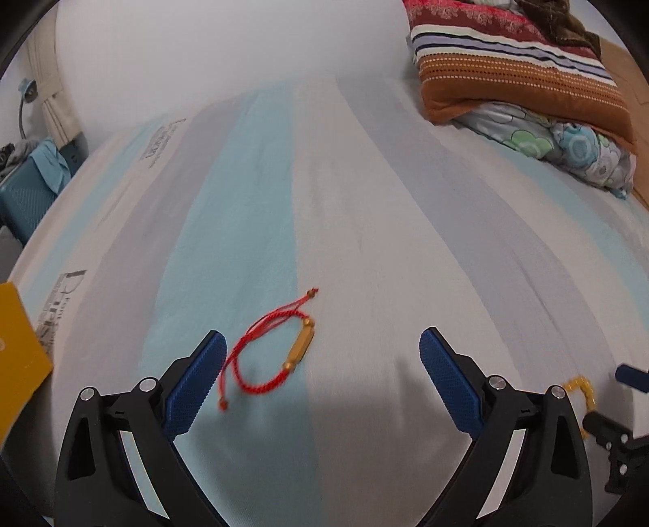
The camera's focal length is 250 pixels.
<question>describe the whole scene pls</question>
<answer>A bed with a pale blue, grey and off-white striped sheet fills most of the view, with a red cord bracelet lying on it and folded patterned fabric or pillows at the top right. A black gripper with blue pads reaches in from the bottom, with something yellow at the left edge and a yellow beaded loop near the right. Behind the bed there's a plain white wall, a bit of curtain and a blue container with cloth on it.</answer>
<question>Looking at this photo, what's the depth of the point at (240,448), in cm? Just the number.</question>
<answer>12.0</answer>
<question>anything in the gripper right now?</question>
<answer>No, the jaws are open and nothing is between the blue pads.</answer>
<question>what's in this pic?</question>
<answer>A wrist-camera view of an open black gripper with blue pads over a bed, with a red cord bracelet lying on the sheet.</answer>
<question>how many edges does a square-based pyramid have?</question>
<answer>It has eight edges, four around the base and four going up to the apex.</answer>
<question>Tell which is farther away: the striped bedsheet at (365,203) or the point at (381,425).</question>
<answer>striped bedsheet at (365,203)</answer>
<question>If I'm looking through this camera, how far away is the point at (419,321), in cm? Just the number.</question>
<answer>17.3</answer>
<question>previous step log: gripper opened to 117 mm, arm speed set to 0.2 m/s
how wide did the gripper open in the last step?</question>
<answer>117 mm</answer>
